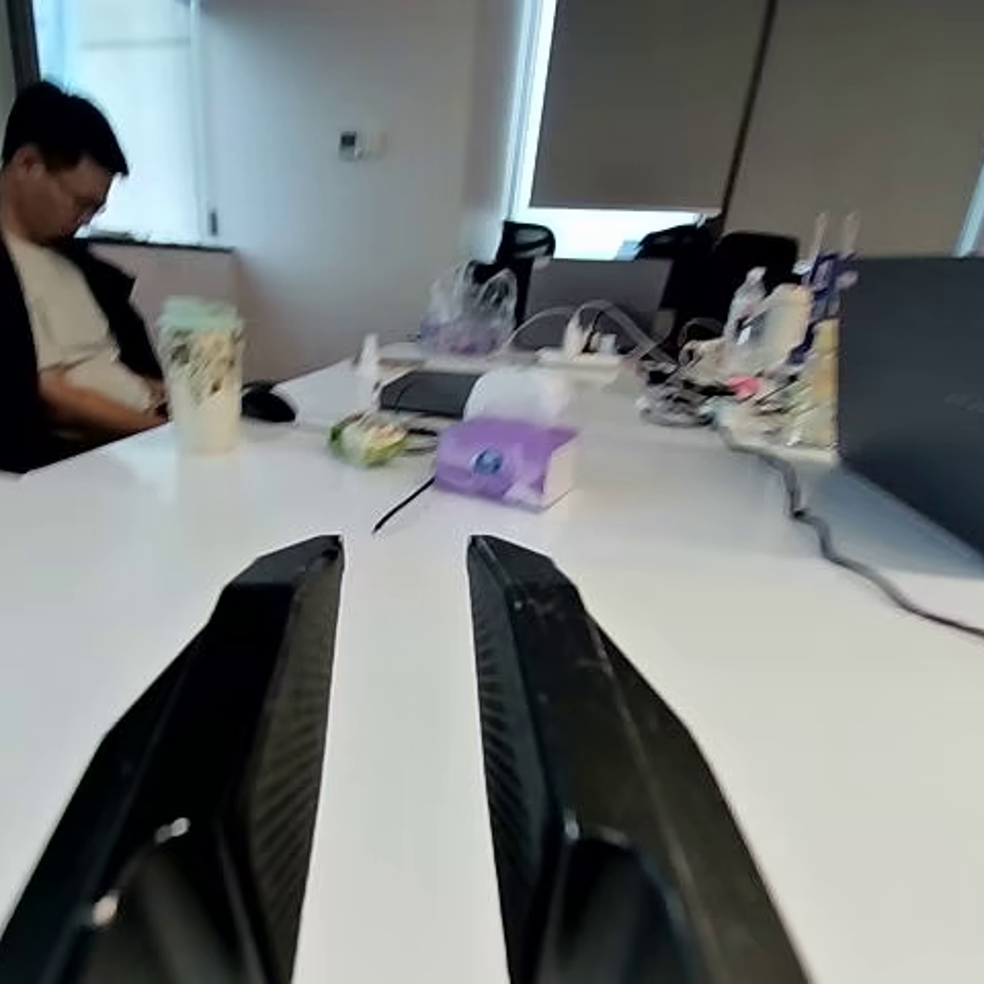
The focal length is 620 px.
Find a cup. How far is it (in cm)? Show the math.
Location: (199, 374)
Endpoints: (165, 375), (240, 375)
Size in pixels = 240 − 165 = 75 px
Physical size ≈ 7.7 cm
Distance from the camera = focal length × physical size / size in pixels = 620 × 7.7 / 75 = 63.7 cm
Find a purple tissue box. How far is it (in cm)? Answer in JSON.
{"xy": [509, 458], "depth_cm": 57.4}
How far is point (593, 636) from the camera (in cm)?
6.6
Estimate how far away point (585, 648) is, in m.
0.064
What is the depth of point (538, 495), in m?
0.570
